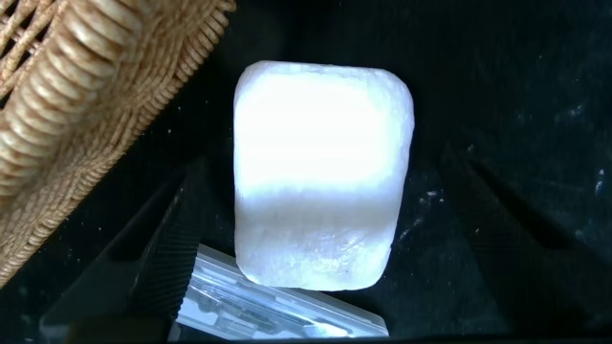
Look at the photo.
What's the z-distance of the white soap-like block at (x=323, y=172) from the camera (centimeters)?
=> Looks like 10.2 centimeters.
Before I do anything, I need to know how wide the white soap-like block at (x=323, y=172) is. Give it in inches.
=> The white soap-like block at (x=323, y=172): about 2.3 inches.
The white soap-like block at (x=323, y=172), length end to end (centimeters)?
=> 8.2 centimeters end to end.
